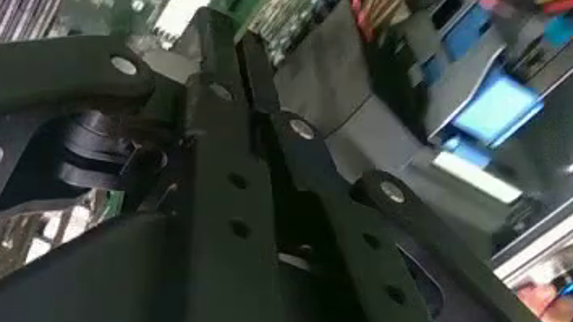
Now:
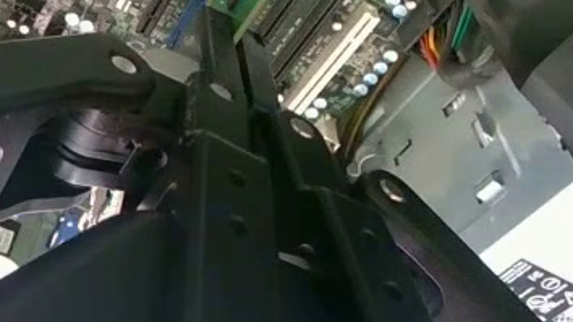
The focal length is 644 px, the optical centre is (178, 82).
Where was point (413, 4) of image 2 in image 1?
hidden
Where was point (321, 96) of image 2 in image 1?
hidden
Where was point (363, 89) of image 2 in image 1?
hidden
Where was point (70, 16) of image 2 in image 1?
out of view
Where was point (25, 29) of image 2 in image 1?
out of view
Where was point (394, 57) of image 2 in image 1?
hidden
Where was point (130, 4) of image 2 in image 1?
hidden
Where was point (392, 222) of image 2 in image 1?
on the gripper
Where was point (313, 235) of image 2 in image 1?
on the gripper
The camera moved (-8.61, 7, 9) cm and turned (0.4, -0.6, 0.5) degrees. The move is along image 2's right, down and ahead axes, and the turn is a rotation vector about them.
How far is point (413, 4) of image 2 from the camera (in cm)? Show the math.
Match in image 1: hidden, so can't triangulate
Estimated depth ~ 34.1 cm
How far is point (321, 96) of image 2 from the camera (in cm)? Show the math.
Match in image 1: hidden, so can't triangulate
Estimated depth ~ 38.7 cm
